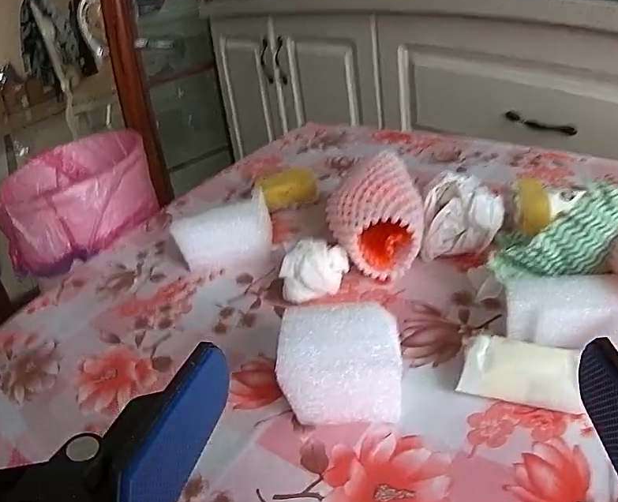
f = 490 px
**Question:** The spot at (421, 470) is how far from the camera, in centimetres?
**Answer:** 25.4 centimetres

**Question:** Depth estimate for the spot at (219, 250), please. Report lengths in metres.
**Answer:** 0.452 metres

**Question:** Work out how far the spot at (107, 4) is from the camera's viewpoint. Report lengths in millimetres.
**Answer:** 1305 millimetres

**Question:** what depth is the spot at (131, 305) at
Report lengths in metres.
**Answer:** 0.442 metres

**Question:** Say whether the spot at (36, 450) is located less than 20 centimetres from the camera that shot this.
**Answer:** No

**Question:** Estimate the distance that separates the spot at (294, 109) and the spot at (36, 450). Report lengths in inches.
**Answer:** 42.2 inches

